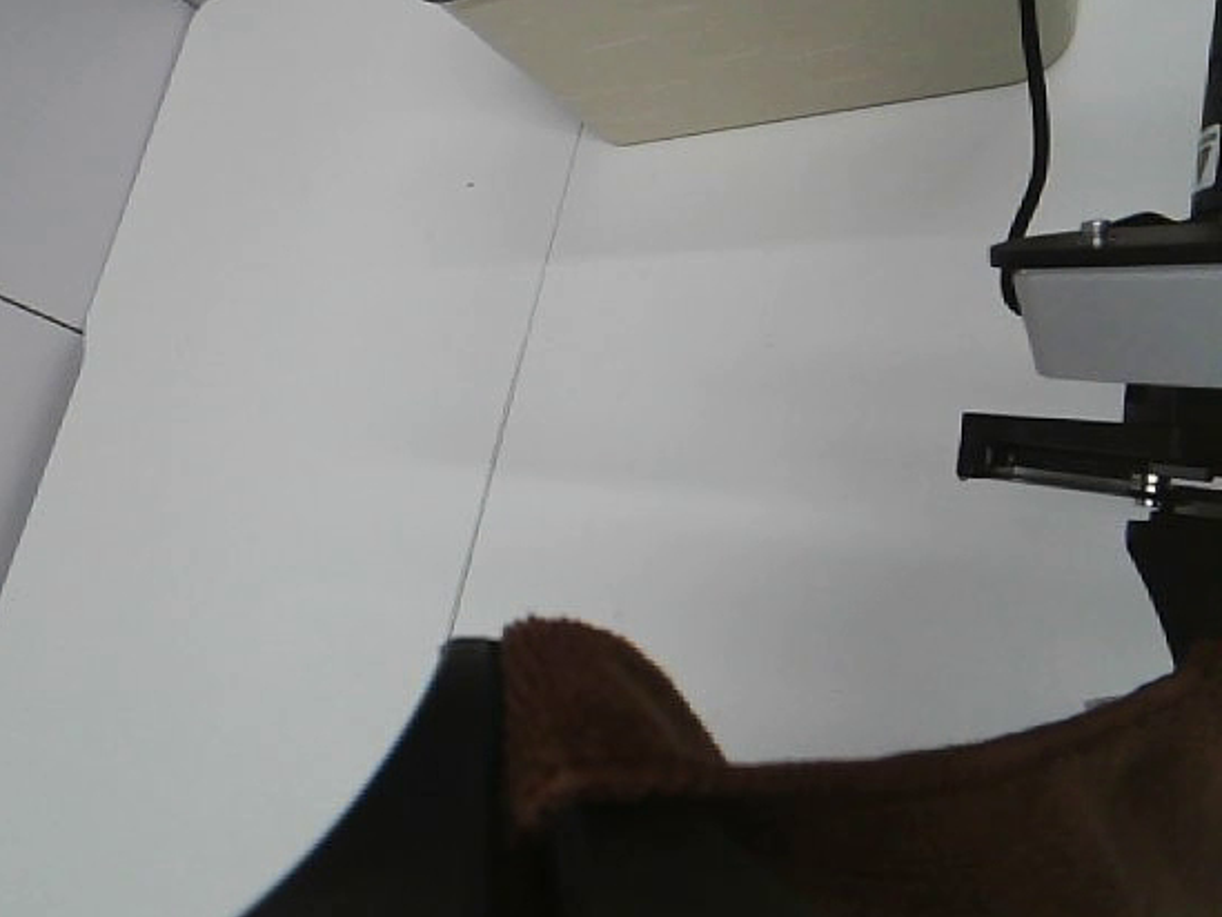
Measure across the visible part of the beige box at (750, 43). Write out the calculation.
Real span: about 29.7 cm
Endpoints: (488, 43), (1020, 43)
Span in the image = 1020 - 488 = 532 px
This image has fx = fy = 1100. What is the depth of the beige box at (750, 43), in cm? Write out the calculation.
Distance = focal length * real span / span in the image = 1100 * 29.7 / 532 = 61.4 cm
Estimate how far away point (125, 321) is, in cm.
109.9
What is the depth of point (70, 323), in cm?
111.9
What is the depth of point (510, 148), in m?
0.85
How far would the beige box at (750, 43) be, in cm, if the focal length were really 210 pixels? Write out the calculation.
Distance = focal length * real span / span in the image = 210 * 29.7 / 532 = 11.7 cm
